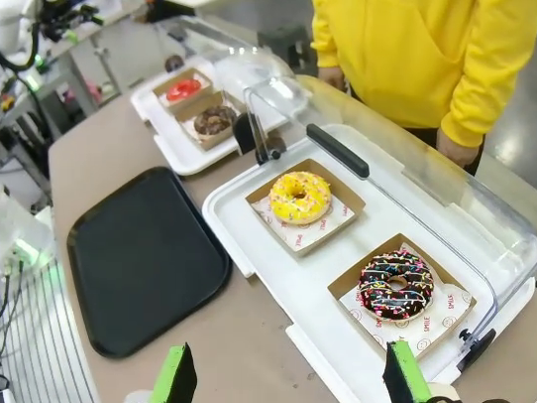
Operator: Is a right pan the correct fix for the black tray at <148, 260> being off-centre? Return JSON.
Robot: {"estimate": "no"}
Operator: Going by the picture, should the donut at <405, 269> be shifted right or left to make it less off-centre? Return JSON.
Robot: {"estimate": "left"}
